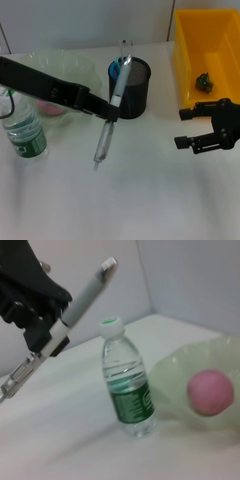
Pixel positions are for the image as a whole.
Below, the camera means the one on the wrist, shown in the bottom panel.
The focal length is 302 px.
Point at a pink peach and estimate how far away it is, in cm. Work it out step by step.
Position in the image: (209, 393)
Opposite edges: (189, 398), (232, 386)
Apparent span = sqrt((232 - 189)^2 + (398 - 386)^2) = 45 px
Physical span: about 6.2 cm
Distance = focal length * physical span / apparent span = 302 * 6.2 / 45 = 41.6 cm
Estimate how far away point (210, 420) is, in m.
0.379
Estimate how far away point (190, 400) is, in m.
0.450
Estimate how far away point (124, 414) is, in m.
0.432
